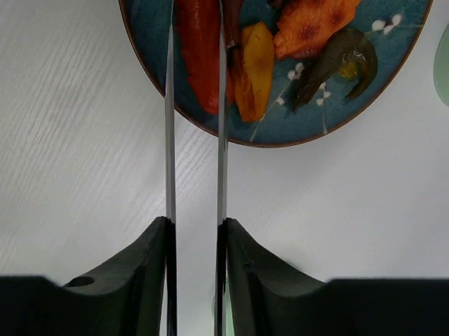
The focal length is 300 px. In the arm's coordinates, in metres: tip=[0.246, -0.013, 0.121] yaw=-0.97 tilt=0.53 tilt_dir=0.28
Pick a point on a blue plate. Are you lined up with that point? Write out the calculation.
Blue plate: pixel (392, 23)
Where the gripper would land: (175, 163)
Gap right in the image ≈ 0.158 m
Gap up in the image ≈ 0.107 m
Image right, in the arm's axes = (cos(yaw), sin(yaw)) = (cos(-0.97), sin(-0.97)) = (0.565, -0.825)
Image up, in the arm's axes = (-sin(yaw), cos(yaw)) = (0.825, 0.565)
Move = gap right · image right + gap up · image up = 0.158 · (0.565, -0.825) + 0.107 · (0.825, 0.565) = (0.178, -0.070) m
New position = tip + move = (0.246, -0.013) + (0.178, -0.070) = (0.424, -0.083) m
Distance to move = √(0.178² + (-0.070)²) = 0.191 m
Lined up (within 0.02 m)? 0.191 ≥ 0.02, so no
